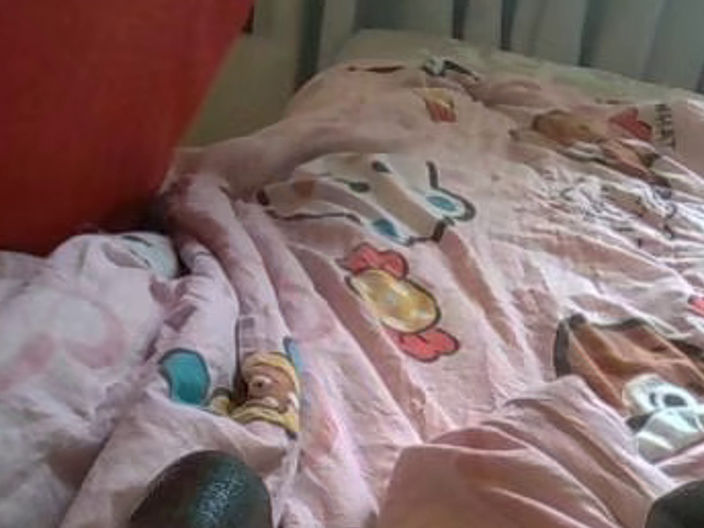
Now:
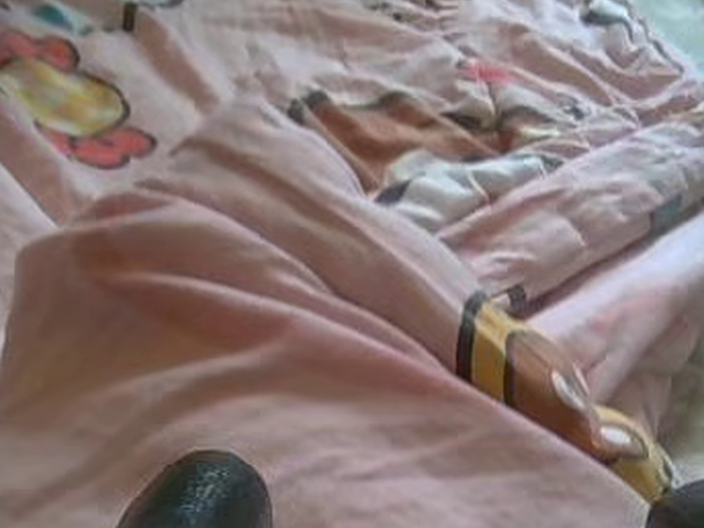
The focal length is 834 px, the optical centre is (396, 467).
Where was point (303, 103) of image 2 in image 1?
[567, 324]
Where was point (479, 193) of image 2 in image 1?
[702, 431]
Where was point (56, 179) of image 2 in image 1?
[397, 371]
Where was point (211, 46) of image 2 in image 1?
[496, 260]
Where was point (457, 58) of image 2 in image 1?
[689, 294]
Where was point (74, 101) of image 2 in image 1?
[403, 304]
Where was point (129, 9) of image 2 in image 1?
[440, 226]
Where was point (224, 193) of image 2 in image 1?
[554, 442]
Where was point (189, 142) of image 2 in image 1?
[531, 402]
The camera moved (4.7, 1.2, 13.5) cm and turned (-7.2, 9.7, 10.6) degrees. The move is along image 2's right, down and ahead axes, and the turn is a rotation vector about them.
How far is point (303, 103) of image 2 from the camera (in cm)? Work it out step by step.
Same point in image 1: (567, 324)
Lens distortion: small
With the camera's turn undone = (567, 324) rotated by (7.2, -9.7, -10.6) degrees = (388, 200)
Disparity in y = 200 - 103 = 97 px
Pixels from centre = 200 - 467 = -267 px
Depth = (focal length · move down - pixels from centre · move ahead) / disparity = (834 · 1.2 - (-267) · 13.5) / 97 = (1000.8 - (-3604.5)) / 97 = 4605.3 / 97 = 47.5 cm
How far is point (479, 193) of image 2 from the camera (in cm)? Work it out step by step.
Same point in image 1: (702, 431)
Lens distortion: small
With the camera's turn undone = (702, 431) rotated by (7.2, -9.7, -10.6) degrees = (533, 288)
Disparity in y = 288 - 193 = 95 px
Pixels from centre = 288 - 467 = -179 px
Depth = (focal length · move down - pixels from centre · move ahead) / disparity = (834 · 1.2 - (-179) · 13.5) / 95 = (1000.8 - (-2416.5)) / 95 = 3417.3 / 95 = 36.0 cm
